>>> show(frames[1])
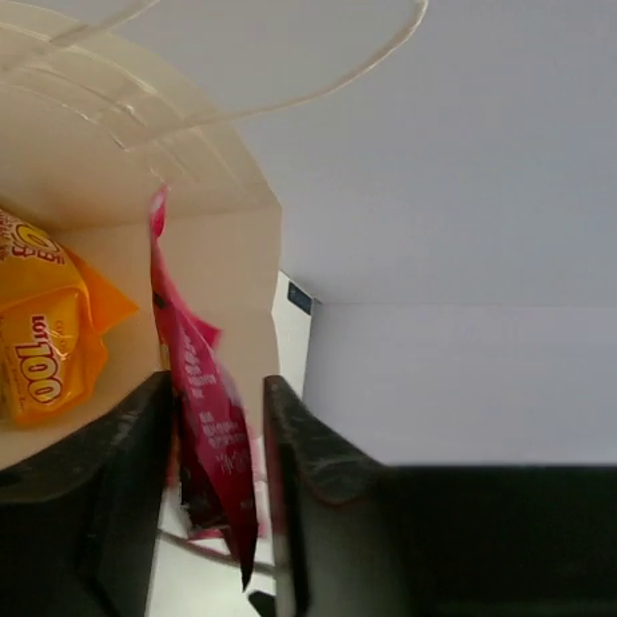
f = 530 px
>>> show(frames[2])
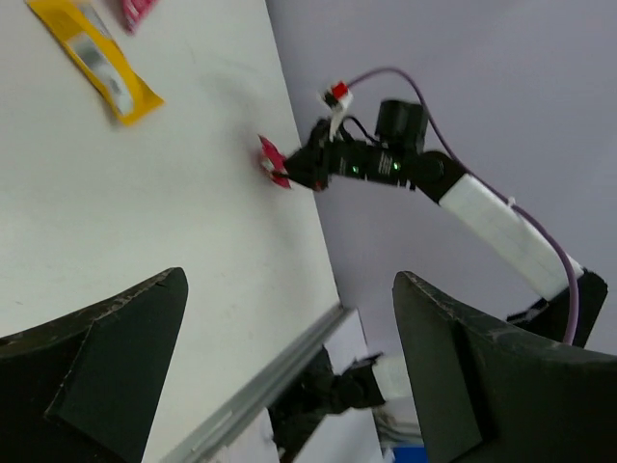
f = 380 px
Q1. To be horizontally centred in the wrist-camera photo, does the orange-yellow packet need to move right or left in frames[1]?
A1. Right

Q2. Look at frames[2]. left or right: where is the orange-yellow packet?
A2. Left

